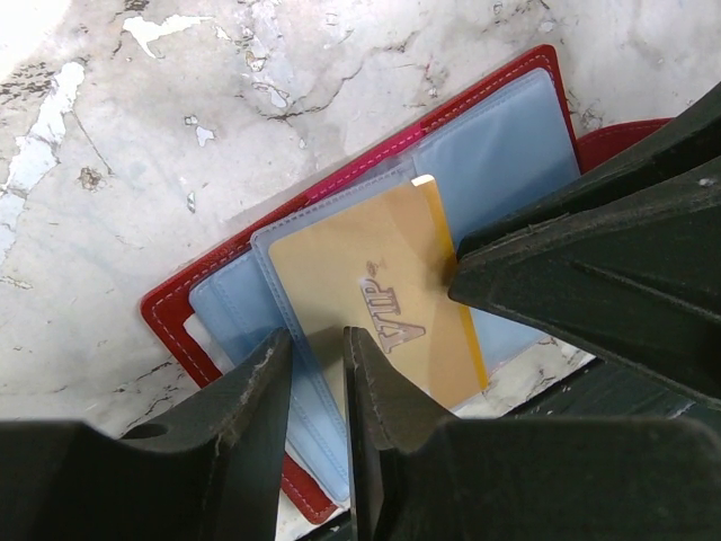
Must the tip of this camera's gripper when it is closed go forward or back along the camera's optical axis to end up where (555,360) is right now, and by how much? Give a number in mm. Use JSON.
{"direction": "forward", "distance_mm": 76}

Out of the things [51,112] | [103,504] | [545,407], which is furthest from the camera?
[545,407]

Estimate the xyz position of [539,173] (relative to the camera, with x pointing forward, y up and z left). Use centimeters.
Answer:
(17.4, 3.4, -6.3)

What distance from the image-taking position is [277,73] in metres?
0.14

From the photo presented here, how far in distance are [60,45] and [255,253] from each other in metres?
0.07

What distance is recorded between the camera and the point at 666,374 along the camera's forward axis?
0.14m

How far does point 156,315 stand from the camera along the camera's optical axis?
13.5 cm

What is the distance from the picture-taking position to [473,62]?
0.16 m

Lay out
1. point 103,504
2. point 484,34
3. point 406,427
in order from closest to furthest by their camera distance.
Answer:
point 103,504, point 406,427, point 484,34

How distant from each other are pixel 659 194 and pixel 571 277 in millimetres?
30

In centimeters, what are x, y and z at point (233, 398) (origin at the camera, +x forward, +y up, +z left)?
(8.8, -2.3, 2.3)

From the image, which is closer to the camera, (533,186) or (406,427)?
(406,427)

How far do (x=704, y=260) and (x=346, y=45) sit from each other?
0.11m

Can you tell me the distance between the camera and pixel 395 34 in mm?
148

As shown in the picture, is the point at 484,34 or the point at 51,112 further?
the point at 484,34

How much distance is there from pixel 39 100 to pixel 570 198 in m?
0.14

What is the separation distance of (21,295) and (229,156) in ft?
0.21

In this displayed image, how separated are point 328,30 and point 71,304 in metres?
0.10

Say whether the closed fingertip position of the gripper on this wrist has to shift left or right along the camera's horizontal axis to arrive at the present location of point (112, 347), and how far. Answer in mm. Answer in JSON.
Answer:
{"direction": "left", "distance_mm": 57}

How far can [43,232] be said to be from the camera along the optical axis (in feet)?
0.39

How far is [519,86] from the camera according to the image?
168mm

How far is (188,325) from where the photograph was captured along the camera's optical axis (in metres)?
0.14

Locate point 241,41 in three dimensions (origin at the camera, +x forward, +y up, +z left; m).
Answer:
(0.128, 0.061, 0.032)

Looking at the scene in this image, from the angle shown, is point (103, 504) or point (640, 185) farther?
point (640, 185)

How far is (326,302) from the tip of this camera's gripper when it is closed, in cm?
1.1

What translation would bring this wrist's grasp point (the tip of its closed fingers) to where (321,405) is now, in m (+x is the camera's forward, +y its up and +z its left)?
(0.010, -0.023, 0.000)

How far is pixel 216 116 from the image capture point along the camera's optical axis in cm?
13.0
